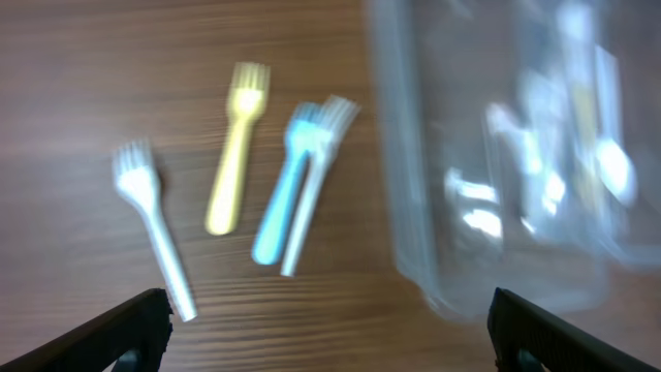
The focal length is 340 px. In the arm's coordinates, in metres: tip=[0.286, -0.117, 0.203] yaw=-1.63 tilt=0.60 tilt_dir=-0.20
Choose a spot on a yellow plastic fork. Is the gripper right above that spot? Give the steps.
Yellow plastic fork: pixel (249, 91)
Spot straight below the gripper: (306, 255)
Error right in the image ≈ -0.057 m
Error up in the image ≈ 0.153 m
Image right, in the arm's axes = (cos(yaw), sin(yaw)) = (cos(-1.63), sin(-1.63)) = (-0.059, -0.998)
Image up, in the arm's axes = (-sin(yaw), cos(yaw)) = (0.998, -0.059)
Move = error right × image right + error up × image up = -0.057 × (-0.059, -0.998) + 0.153 × (0.998, -0.059) = (0.156, 0.048) m
New position = tip + move = (0.286, -0.117) + (0.156, 0.048) = (0.442, -0.069) m
Distance to move = √(0.156² + 0.048²) = 0.163 m
Lined up (within 0.02 m)? 0.163 ≥ 0.02, so no
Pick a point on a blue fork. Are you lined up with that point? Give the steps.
Blue fork: pixel (270, 242)
Spot straight below the gripper: (306, 255)
Error right in the image ≈ -0.033 m
Error up in the image ≈ 0.012 m
Image right, in the arm's axes = (cos(yaw), sin(yaw)) = (cos(-1.63), sin(-1.63)) = (-0.059, -0.998)
Image up, in the arm's axes = (-sin(yaw), cos(yaw)) = (0.998, -0.059)
Move = error right × image right + error up × image up = -0.033 × (-0.059, -0.998) + 0.012 × (0.998, -0.059) = (0.014, 0.032) m
New position = tip + move = (0.286, -0.117) + (0.014, 0.032) = (0.300, -0.085) m
Distance to move = √(0.014² + 0.032²) = 0.035 m
Lined up (within 0.02 m)? 0.035 ≥ 0.02, so no
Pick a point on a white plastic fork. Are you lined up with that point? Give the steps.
White plastic fork: pixel (341, 110)
Spot straight below the gripper: (306, 255)
Error right in the image ≈ 0.032 m
Error up in the image ≈ 0.141 m
Image right, in the arm's axes = (cos(yaw), sin(yaw)) = (cos(-1.63), sin(-1.63)) = (-0.059, -0.998)
Image up, in the arm's axes = (-sin(yaw), cos(yaw)) = (0.998, -0.059)
Move = error right × image right + error up × image up = 0.032 × (-0.059, -0.998) + 0.141 × (0.998, -0.059) = (0.139, -0.040) m
New position = tip + move = (0.286, -0.117) + (0.139, -0.040) = (0.425, -0.157) m
Distance to move = √(0.139² + (-0.040)²) = 0.145 m
Lined up (within 0.02 m)? 0.145 ≥ 0.02, so no
